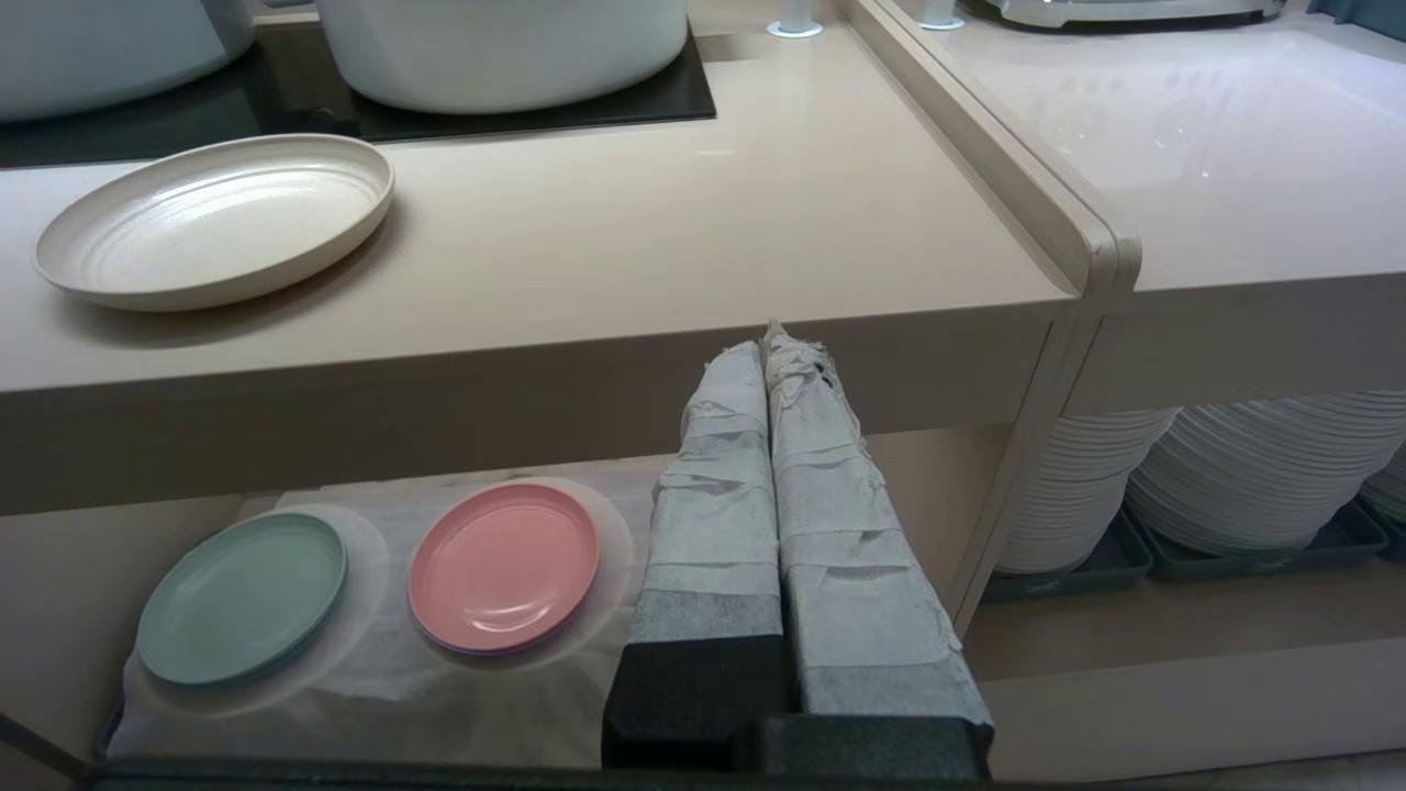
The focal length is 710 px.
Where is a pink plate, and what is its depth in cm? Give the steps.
Location: (503, 566)
Opposite edges: (414, 613), (593, 524)
Apparent span = √((593 − 414)² + (613 − 524)²) = 200 px
True span ≈ 19.2 cm
Depth = focal length × true span ÷ apparent span = 710 × 19.2 ÷ 200 = 68.2 cm
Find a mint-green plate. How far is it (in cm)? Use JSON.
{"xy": [243, 598], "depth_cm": 72.1}
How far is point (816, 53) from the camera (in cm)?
65.8
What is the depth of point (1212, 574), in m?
0.773
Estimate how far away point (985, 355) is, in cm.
39.3
